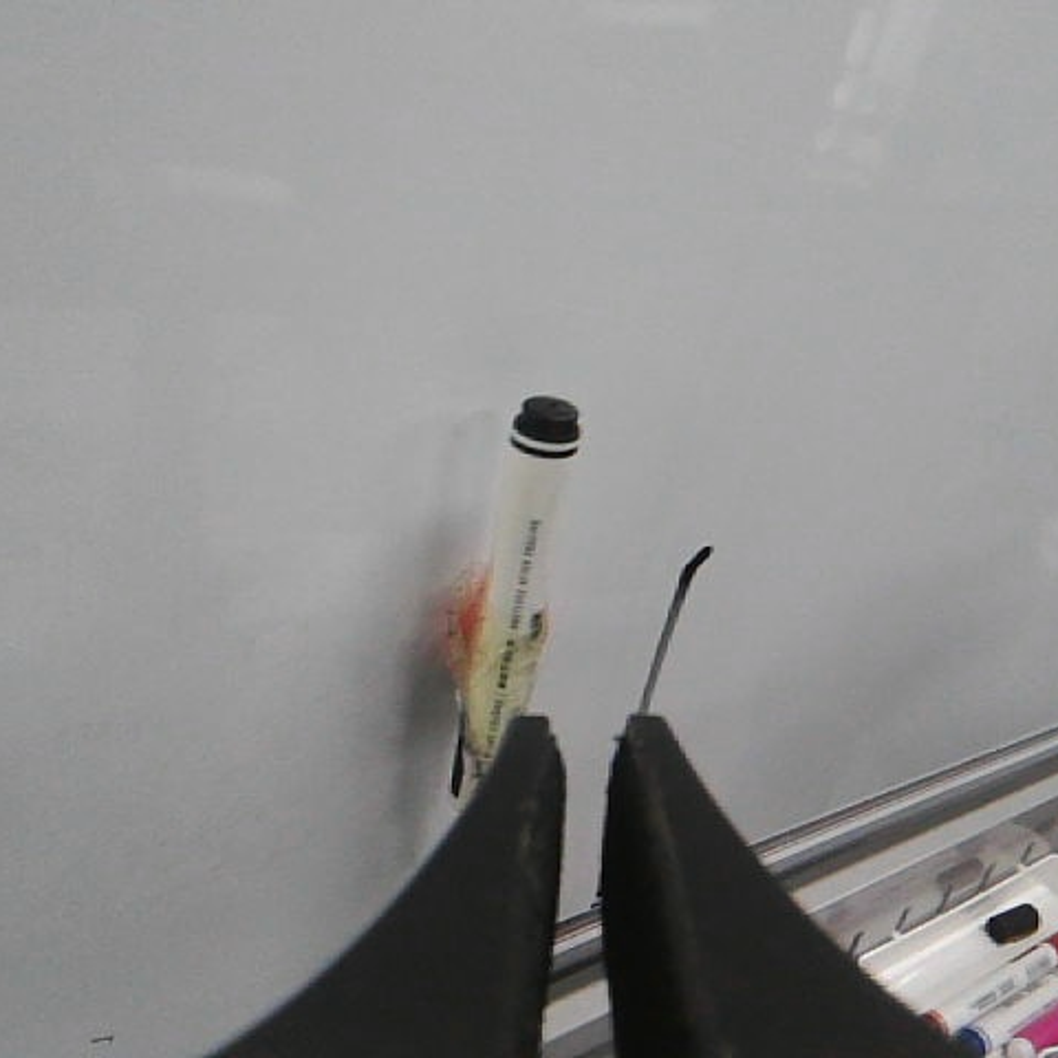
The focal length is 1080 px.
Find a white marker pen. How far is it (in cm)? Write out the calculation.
Pixel: (543, 439)
Edge pixels: (489, 581), (545, 591)
Size in the image = sqrt((545 - 489)^2 + (591 - 581)^2) = 57 px
Actual size ≈ 1.4 cm
Depth = focal length * actual size / size in the image = 1080 * 1.4 / 57 = 26.5 cm
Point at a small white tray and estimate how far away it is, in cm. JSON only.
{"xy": [922, 964], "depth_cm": 58.4}
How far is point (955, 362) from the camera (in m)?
0.352
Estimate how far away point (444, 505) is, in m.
0.251
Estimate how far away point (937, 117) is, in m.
0.290
